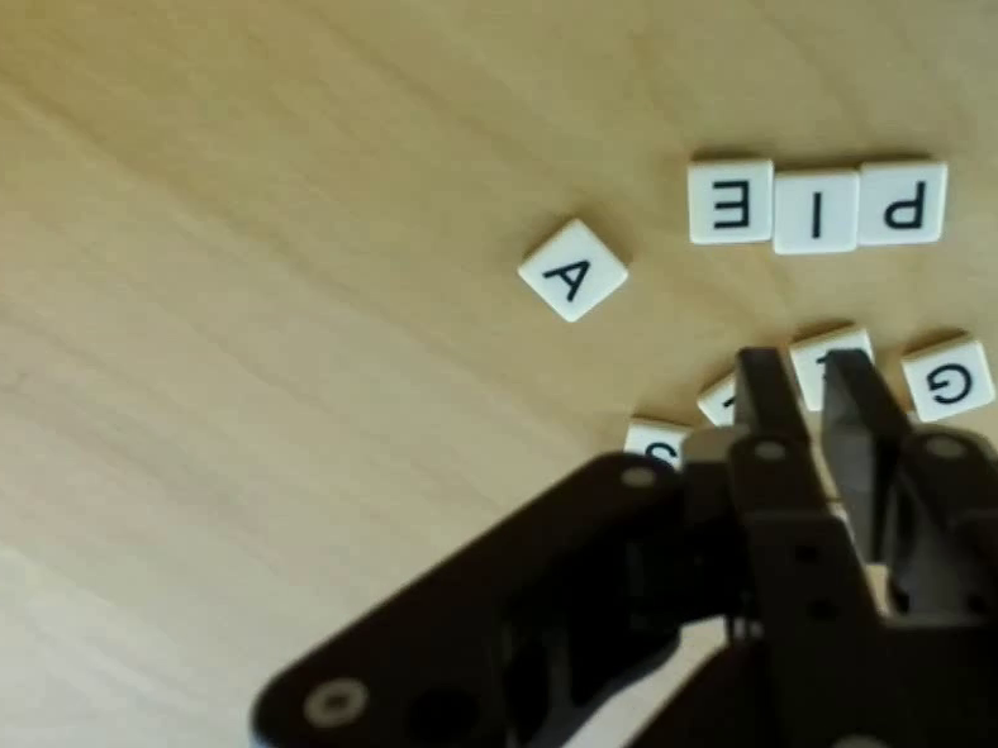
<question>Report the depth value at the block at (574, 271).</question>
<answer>21.4 centimeters</answer>
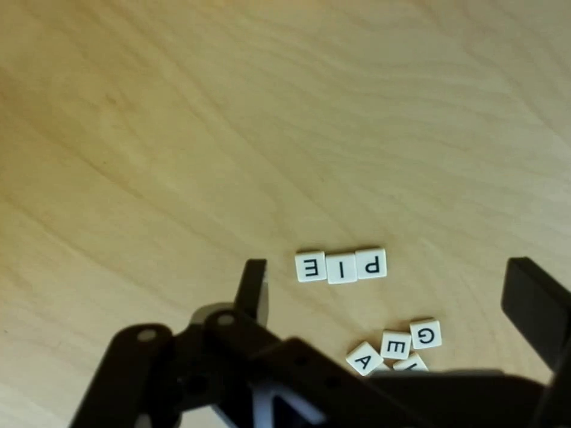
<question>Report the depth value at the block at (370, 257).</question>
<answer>27.5 centimeters</answer>
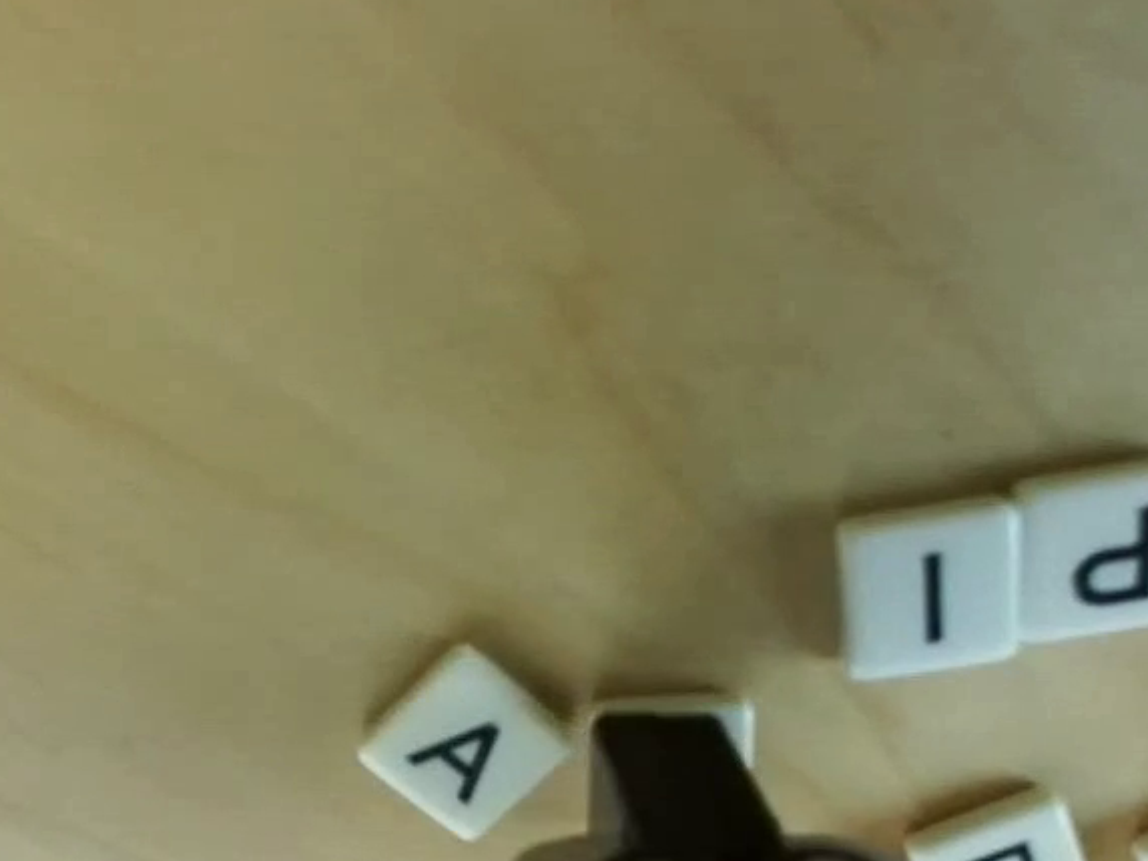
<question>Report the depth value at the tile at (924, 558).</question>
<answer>15.9 centimeters</answer>
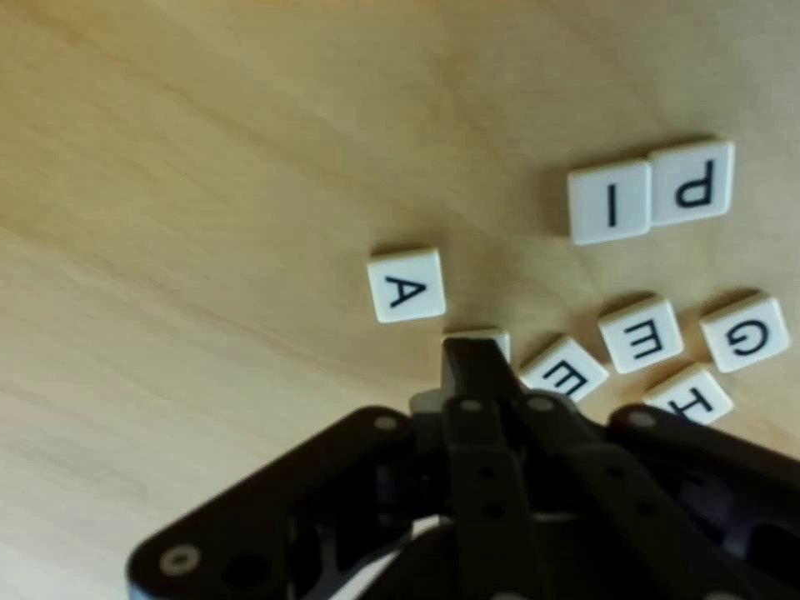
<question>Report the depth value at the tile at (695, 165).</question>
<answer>14.4 centimeters</answer>
